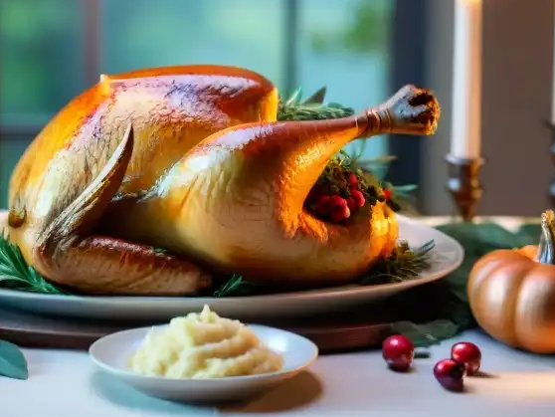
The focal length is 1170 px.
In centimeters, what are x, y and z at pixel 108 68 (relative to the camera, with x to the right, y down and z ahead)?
(-40, -33, 275)

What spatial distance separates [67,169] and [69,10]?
1.62m

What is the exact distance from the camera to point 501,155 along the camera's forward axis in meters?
2.66

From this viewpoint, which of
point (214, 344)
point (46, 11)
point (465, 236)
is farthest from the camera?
point (46, 11)

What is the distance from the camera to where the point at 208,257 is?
1125mm

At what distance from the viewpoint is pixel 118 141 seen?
1156 millimetres

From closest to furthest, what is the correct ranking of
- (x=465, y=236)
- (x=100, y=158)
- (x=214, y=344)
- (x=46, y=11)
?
(x=214, y=344)
(x=100, y=158)
(x=465, y=236)
(x=46, y=11)

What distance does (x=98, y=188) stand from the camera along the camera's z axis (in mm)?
1077

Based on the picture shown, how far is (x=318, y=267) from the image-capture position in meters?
1.15

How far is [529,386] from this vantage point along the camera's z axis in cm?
104

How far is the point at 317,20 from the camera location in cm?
273

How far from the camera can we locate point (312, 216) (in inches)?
46.1

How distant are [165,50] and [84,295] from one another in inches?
67.1

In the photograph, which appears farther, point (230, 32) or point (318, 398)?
point (230, 32)

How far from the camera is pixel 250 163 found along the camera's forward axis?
3.56 feet

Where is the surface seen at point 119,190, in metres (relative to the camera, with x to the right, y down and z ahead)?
(-0.16, -0.02, 1.15)

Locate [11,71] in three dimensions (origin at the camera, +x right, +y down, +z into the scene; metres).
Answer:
(-0.63, -0.32, 2.71)

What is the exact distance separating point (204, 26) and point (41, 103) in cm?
43

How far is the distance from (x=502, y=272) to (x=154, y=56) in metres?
1.75

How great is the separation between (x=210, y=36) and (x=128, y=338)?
179 cm

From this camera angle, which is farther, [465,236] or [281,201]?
[465,236]

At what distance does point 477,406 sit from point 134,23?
191 cm

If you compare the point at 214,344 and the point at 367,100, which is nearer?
the point at 214,344
